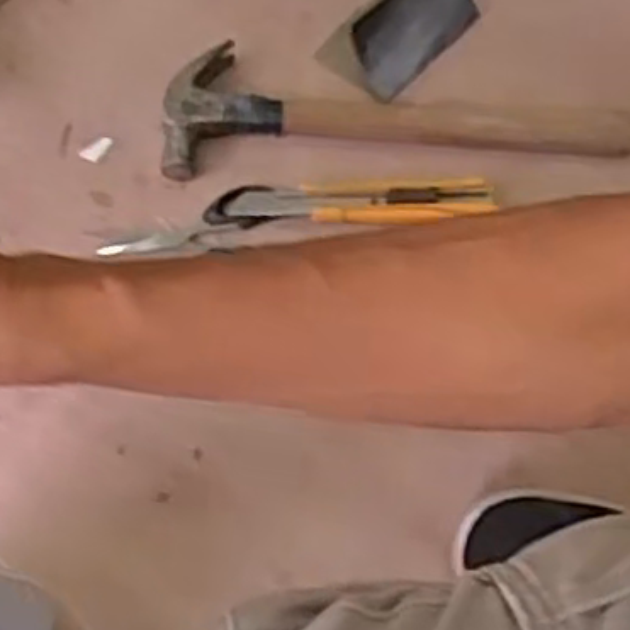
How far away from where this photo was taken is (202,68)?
776 millimetres

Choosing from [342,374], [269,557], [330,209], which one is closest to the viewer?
[342,374]

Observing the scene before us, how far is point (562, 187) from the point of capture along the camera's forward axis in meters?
0.77

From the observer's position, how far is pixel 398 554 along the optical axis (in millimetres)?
649

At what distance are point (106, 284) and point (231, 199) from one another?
1.411ft

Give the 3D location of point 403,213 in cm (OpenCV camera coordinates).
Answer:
(5.8, -6.8, 73.0)

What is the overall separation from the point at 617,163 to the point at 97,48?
0.38 metres

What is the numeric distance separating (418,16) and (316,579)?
41.2cm

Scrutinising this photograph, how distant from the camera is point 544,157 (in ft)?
2.53

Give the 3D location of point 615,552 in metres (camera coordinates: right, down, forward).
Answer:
(0.084, 0.067, 0.323)

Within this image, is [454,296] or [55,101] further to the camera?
[55,101]

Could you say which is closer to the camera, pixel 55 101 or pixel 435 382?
pixel 435 382

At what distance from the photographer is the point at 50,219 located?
0.72m

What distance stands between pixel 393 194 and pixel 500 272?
1.263ft

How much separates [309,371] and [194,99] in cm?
45.9

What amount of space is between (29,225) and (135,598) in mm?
261

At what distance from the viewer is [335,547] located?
2.131ft

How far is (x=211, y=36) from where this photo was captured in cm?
79.9

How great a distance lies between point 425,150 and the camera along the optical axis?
0.77m

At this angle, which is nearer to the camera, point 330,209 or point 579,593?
point 579,593

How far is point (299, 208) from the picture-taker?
2.410 feet

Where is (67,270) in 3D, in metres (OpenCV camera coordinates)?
(-0.076, -0.013, 0.328)

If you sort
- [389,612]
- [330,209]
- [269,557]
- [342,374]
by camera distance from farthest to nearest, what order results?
1. [330,209]
2. [269,557]
3. [342,374]
4. [389,612]
